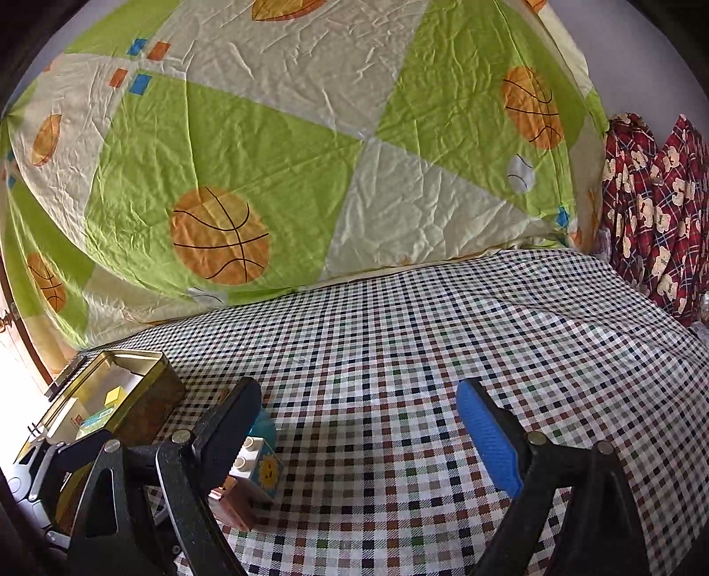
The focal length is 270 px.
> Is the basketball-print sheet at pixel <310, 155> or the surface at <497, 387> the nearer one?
surface at <497, 387>
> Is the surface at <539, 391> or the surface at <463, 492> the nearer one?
surface at <463, 492>
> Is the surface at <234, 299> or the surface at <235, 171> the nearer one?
surface at <235, 171>
